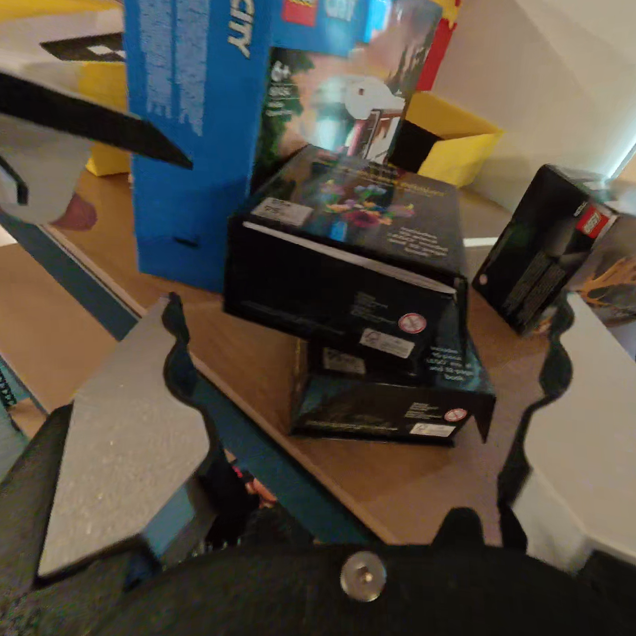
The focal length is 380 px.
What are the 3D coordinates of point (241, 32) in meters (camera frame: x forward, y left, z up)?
(0.198, 0.036, 0.144)

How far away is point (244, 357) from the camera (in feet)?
0.89

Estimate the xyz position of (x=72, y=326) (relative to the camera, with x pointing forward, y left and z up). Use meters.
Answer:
(0.916, 0.523, -0.021)

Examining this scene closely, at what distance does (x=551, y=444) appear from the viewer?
66 millimetres

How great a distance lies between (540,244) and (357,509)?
11.11 inches

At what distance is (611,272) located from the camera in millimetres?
321

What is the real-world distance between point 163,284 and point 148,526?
0.879 feet

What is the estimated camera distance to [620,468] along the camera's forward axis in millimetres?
60

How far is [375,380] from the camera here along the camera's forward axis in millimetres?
198

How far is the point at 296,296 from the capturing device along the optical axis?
19.3cm

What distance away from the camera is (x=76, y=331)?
2.982 ft

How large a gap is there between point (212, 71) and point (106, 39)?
13.99 inches

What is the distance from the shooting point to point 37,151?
17.9 centimetres

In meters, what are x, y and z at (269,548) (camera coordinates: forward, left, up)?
(0.054, 0.006, -0.032)

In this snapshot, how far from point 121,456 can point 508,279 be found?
0.38 meters

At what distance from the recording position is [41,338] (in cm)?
87.7

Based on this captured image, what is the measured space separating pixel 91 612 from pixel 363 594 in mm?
35
